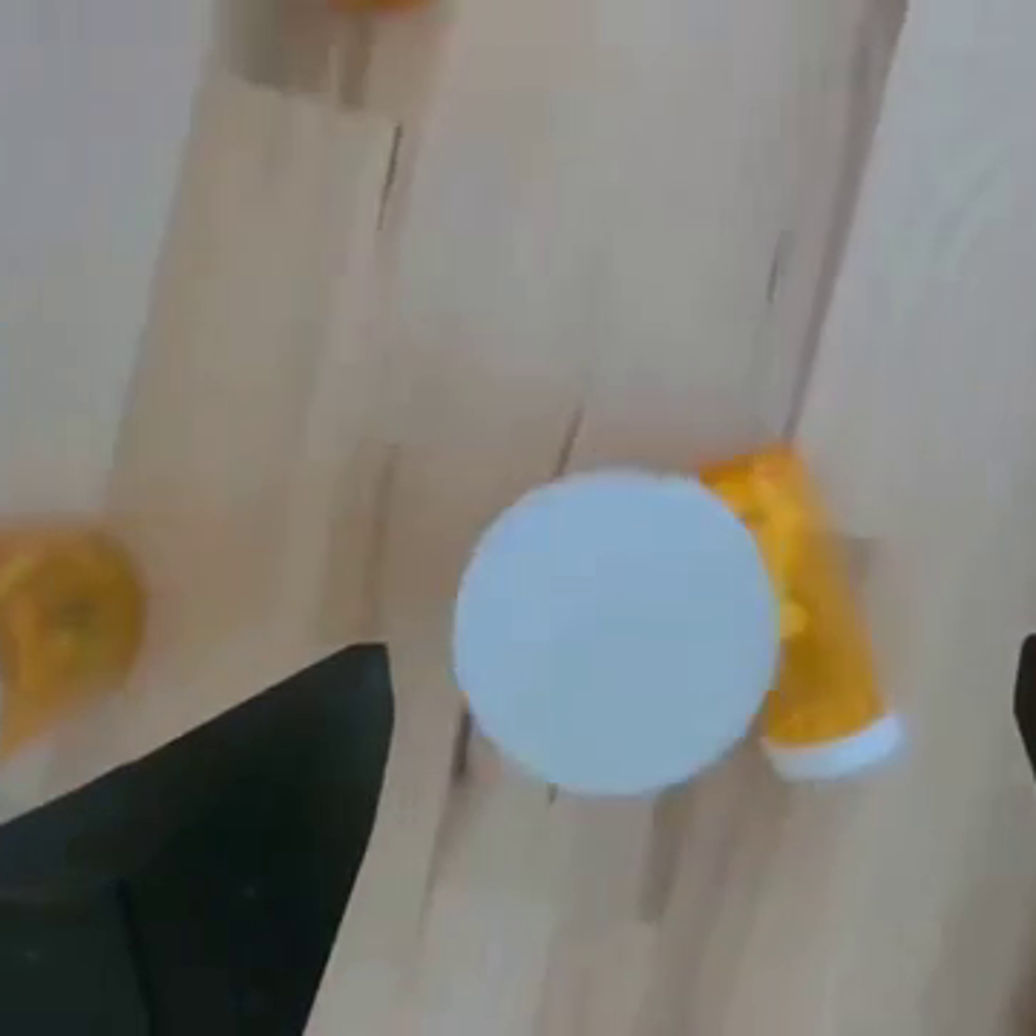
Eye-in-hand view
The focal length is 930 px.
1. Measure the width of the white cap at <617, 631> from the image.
4.3 cm wide.
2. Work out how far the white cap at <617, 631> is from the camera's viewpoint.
Close to 12.2 cm.
